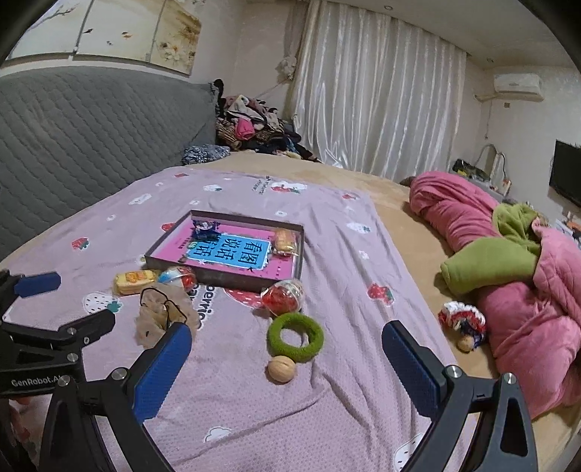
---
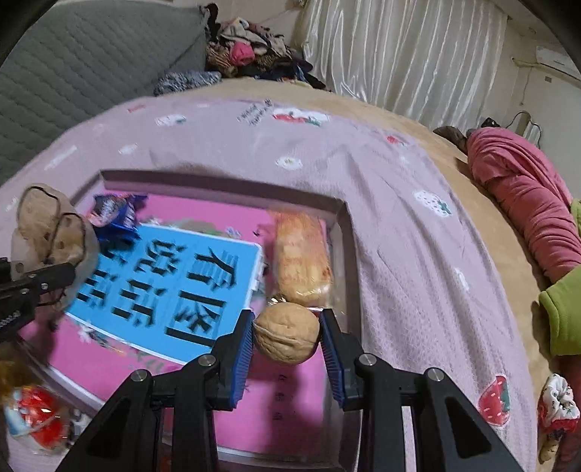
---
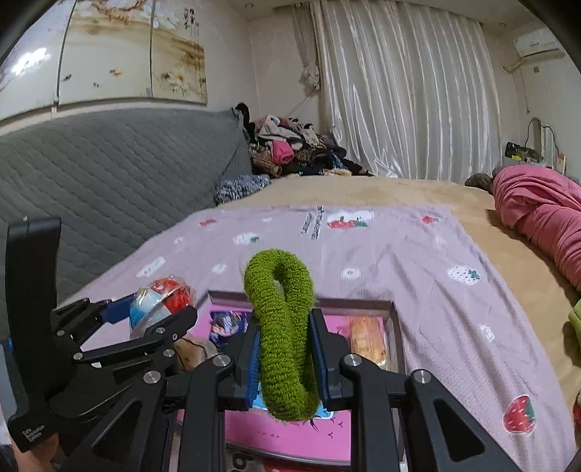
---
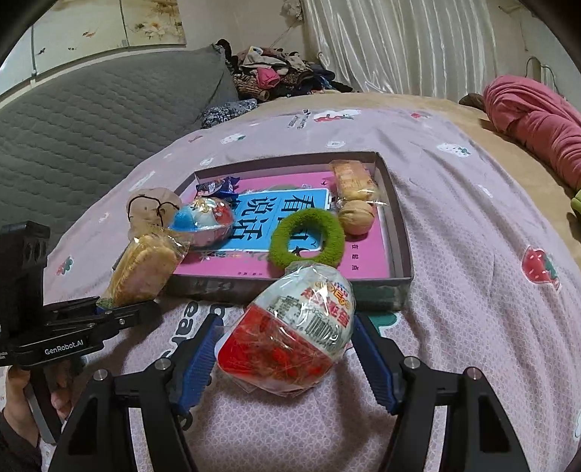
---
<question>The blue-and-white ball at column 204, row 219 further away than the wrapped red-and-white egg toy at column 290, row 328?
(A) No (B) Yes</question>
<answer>(B)</answer>
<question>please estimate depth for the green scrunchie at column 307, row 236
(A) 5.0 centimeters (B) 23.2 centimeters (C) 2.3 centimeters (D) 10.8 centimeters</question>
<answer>(B)</answer>
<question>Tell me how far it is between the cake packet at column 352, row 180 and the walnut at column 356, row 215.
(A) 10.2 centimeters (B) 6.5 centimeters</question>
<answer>(B)</answer>
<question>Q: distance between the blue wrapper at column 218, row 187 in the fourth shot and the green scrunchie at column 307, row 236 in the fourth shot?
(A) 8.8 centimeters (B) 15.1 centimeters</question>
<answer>(B)</answer>
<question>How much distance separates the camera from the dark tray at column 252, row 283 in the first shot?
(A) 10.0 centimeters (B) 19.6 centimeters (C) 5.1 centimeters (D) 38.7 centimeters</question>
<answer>(D)</answer>
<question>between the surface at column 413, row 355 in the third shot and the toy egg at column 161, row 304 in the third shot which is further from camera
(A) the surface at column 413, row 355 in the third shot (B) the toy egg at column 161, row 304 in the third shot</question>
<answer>(A)</answer>
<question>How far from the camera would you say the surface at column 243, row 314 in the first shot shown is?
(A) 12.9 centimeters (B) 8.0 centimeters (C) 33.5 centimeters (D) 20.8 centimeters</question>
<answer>(C)</answer>
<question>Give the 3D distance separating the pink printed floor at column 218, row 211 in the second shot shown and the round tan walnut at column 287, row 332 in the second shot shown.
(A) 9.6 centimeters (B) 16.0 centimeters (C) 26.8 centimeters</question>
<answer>(B)</answer>
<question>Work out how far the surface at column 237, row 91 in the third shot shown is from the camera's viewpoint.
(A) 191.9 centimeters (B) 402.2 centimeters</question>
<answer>(A)</answer>
